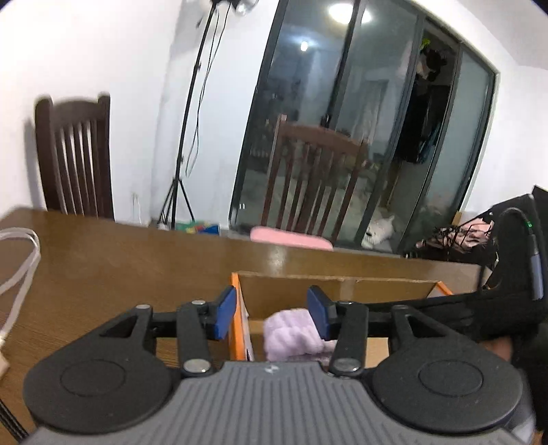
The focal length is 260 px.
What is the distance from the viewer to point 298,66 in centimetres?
153.5

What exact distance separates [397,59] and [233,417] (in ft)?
7.515

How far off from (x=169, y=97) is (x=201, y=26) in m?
0.500

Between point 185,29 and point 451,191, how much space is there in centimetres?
270.5

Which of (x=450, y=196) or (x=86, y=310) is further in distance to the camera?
(x=450, y=196)

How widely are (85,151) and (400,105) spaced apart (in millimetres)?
2084

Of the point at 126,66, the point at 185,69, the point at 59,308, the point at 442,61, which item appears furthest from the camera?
the point at 442,61

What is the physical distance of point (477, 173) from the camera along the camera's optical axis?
77.41 inches

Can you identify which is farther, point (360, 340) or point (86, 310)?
point (86, 310)

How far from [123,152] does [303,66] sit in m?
1.316

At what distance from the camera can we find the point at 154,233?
414 millimetres

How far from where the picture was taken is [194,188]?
1.677 m

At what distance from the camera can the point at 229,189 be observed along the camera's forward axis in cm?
173.4

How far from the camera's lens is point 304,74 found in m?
1.568

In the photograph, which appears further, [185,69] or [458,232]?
[458,232]

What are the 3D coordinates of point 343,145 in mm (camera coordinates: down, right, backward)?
(-355, 300, -1018)

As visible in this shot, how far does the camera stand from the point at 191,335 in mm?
76

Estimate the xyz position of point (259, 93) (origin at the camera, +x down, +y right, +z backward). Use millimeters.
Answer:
(-912, -87, -1552)

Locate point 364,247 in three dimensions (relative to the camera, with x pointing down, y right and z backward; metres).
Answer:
(0.163, 0.847, -2.243)

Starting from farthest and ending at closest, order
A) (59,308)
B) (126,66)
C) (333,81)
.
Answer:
(333,81) → (126,66) → (59,308)

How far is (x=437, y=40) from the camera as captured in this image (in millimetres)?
1550

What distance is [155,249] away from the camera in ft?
1.237

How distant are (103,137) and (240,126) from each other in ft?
3.309
